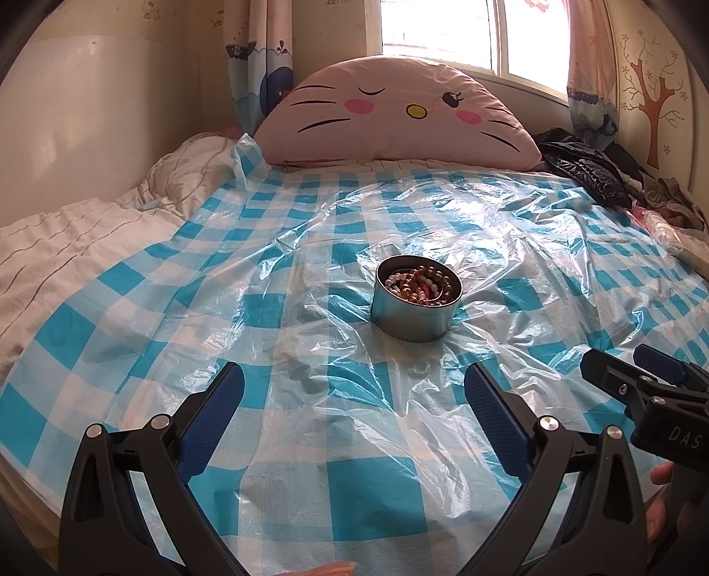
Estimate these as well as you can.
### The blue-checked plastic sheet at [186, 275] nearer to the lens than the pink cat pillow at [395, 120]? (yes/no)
yes

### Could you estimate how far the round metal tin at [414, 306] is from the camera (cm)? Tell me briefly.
The z-distance from the camera to the round metal tin at [414, 306] is 25.6cm.

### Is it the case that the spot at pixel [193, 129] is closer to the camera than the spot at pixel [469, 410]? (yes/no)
no

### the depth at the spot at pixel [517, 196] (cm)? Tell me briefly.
The distance from the camera to the spot at pixel [517, 196] is 63.1cm.

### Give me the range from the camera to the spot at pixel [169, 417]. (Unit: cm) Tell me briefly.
In this image, the depth of the spot at pixel [169, 417] is roughly 6.4cm.

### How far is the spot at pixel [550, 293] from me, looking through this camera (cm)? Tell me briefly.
The spot at pixel [550, 293] sits 30.1cm from the camera.

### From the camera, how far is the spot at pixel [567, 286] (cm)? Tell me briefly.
The z-distance from the camera to the spot at pixel [567, 286] is 29.0cm.

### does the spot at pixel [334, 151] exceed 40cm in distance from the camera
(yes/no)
yes

